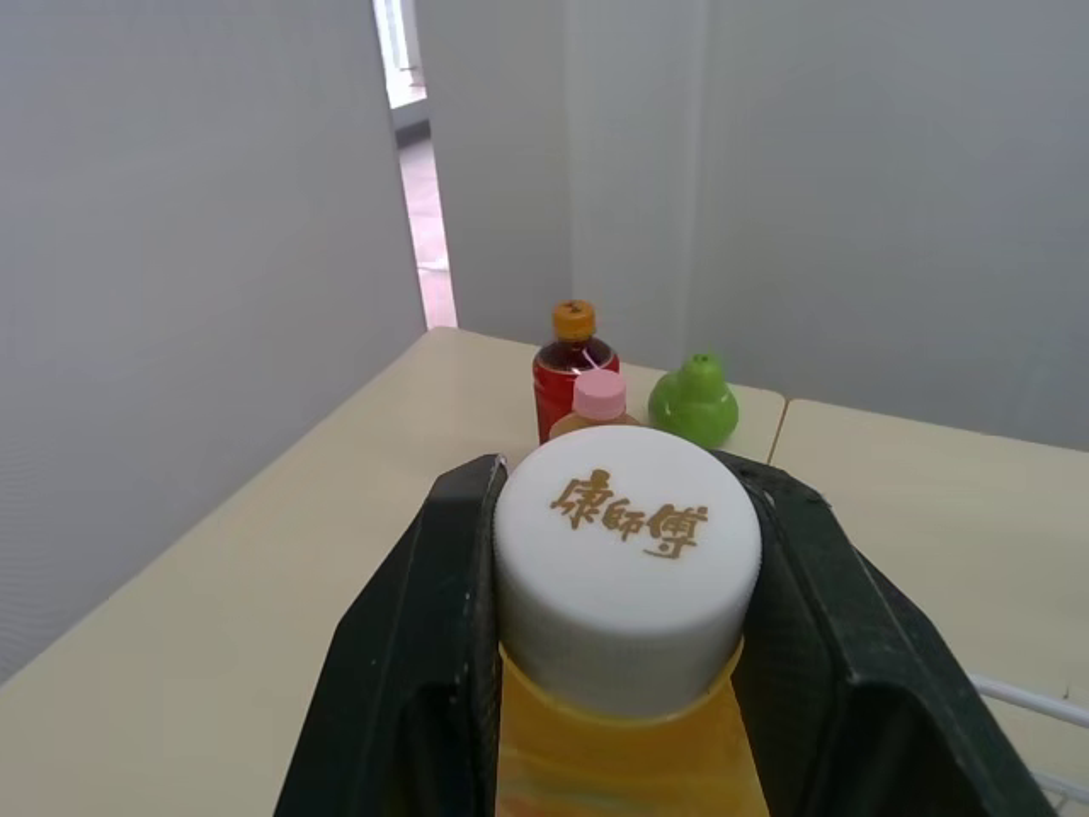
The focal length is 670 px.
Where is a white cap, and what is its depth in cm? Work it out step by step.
Position in the image: (630, 531)
Edge pixels: (627, 426), (627, 715)
Size in pixels = 715 - 426 = 289 px
Physical size ≈ 3.4 cm
Depth = focal length · physical size / size in pixels = 670 · 3.4 / 289 = 7.9 cm
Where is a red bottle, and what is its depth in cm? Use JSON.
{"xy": [575, 353], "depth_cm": 45.8}
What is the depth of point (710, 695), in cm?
7.6
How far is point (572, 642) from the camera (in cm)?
6.9
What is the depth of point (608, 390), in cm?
37.8
